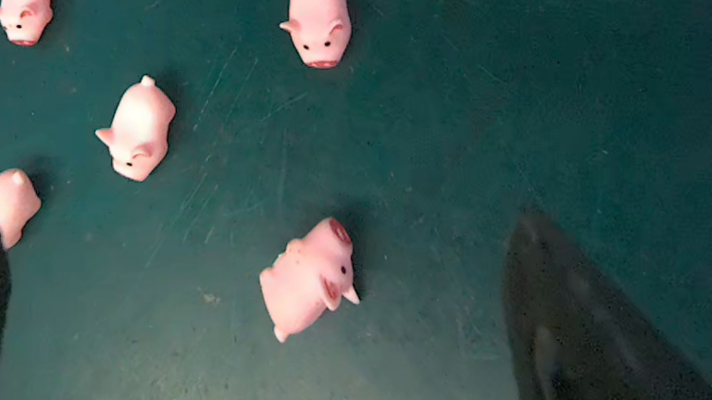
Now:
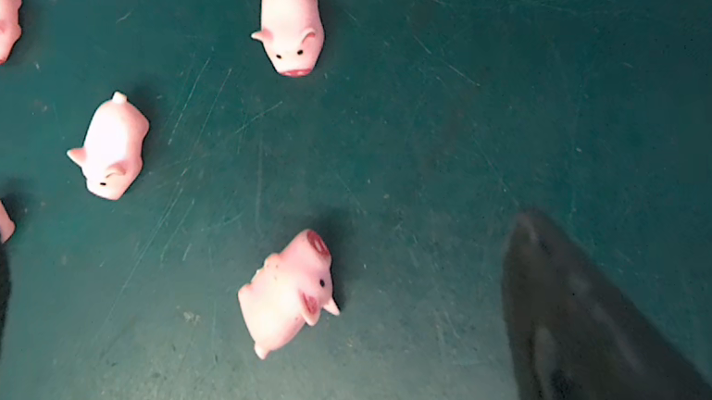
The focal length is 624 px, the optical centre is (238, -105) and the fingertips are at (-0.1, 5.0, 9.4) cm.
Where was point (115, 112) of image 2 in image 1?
[142, 96]
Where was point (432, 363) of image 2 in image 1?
[451, 356]
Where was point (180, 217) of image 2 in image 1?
[203, 201]
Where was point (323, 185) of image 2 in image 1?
[346, 176]
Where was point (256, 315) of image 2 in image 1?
[277, 298]
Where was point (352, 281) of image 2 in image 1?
[373, 271]
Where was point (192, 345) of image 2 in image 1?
[211, 326]
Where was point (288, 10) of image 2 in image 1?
[316, 2]
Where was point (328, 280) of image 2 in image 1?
[349, 268]
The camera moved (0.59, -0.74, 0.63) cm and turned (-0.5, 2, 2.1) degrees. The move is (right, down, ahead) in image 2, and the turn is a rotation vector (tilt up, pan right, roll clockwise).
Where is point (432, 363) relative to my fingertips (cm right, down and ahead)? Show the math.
Same point in image 1: (451, 356)
Lens distortion: small
With the camera's turn undone = (451, 356) rotated by (0.5, -2, -2.1) degrees = (442, 335)
Parallax in y = 335 - 363 = -28 px
Pixels from centre = 335 - (-105) = 440 px
Depth = (focal length × move down - pixels from centre × move ahead) / parallax = (624 × (-0.74) - 440 × 0.63) / (-28) = (-461.76 - 277.2) / (-28) = -738.96 / (-28) = 26.4 cm
Right of the camera ≈ 8.2 cm
Down from the camera ≈ 18.6 cm
Offset = (right, down, depth) - fingertips = (8.2, 18.6, 26.4) - (-0.1, 5.0, 9.4) = (8.3, 13.6, 17.0) cm
Would closing now pinch that exact spot? no
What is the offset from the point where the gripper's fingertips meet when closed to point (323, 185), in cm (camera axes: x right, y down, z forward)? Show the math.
Same point in image 1: (346, 176)
Lens distortion: small
With the camera's turn undone = (346, 176) rotated by (0.5, -2, -2.1) degrees = (333, 164)
Parallax in y = 164 - 185 = -21 px
Pixels from centre = 164 - (-105) = 269 px
Depth = (focal length × move down - pixels from centre × move ahead) / parallax = (624 × (-0.74) - 269 × 0.63) / (-21) = (-461.76 - 169.47) / (-21) = -631.23 / (-21) = 30.1 cm
Right of the camera ≈ 4.1 cm
Down from the camera ≈ 13.1 cm
Offset = (right, down, depth) - fingertips = (4.1, 13.1, 30.1) - (-0.1, 5.0, 9.4) = (4.2, 8.1, 20.7) cm
Would closing now pinch that exact spot? no
